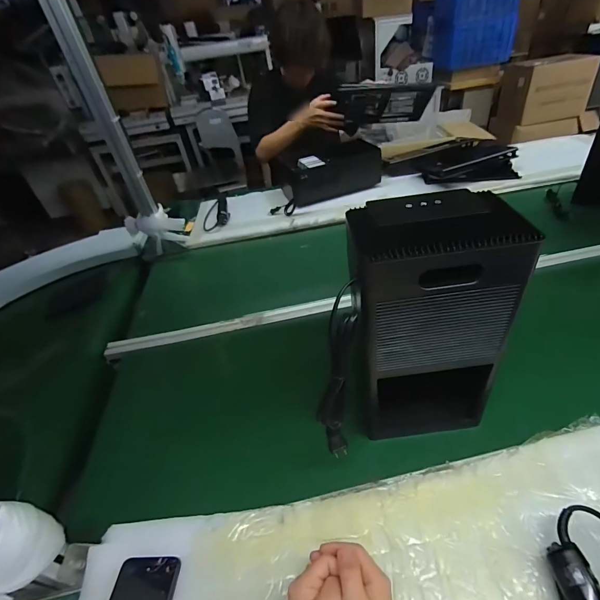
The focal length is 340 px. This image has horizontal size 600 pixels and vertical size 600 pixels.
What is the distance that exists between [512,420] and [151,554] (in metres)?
0.894

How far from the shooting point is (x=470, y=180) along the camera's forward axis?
53.96 inches

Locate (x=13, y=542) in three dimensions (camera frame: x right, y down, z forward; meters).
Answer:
(-0.297, 0.254, 0.373)

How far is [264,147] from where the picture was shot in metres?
1.481

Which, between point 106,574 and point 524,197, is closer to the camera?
point 106,574

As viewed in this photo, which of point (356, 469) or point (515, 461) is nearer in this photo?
point (515, 461)

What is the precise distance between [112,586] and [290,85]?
1631 millimetres

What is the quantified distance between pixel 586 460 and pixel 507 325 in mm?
266

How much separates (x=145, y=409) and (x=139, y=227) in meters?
0.629

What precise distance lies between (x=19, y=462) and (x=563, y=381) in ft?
3.822

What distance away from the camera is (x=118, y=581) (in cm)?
43.6

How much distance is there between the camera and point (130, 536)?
47.3 centimetres

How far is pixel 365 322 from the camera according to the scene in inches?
15.64

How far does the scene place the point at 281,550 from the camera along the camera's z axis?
1.437ft

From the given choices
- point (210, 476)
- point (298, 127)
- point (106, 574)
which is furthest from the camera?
point (298, 127)

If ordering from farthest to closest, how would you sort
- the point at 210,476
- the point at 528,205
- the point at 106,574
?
the point at 528,205 > the point at 210,476 > the point at 106,574

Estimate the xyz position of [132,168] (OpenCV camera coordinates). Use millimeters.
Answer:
(-461, -362, 1011)

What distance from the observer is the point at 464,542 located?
1.337 feet

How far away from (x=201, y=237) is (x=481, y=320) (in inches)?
38.20

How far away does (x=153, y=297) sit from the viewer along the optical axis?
100.3 centimetres

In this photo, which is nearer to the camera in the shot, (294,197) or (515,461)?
(515,461)

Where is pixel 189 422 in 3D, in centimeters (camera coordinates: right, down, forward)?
(-22.7, 25.5, 72.0)

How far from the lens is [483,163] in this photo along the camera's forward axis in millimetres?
1354
